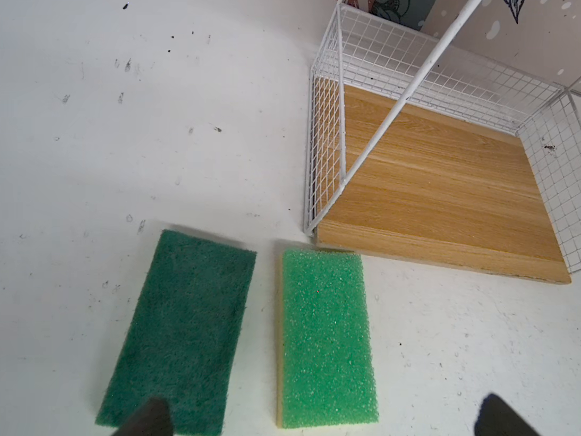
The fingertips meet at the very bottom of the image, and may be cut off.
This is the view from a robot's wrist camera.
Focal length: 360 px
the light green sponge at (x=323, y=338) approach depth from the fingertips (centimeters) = 13
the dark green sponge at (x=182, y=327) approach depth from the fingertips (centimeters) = 11
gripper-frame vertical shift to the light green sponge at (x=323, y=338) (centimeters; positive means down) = 11
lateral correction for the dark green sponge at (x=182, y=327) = left
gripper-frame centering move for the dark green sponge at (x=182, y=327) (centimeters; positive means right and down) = (-9, 8)
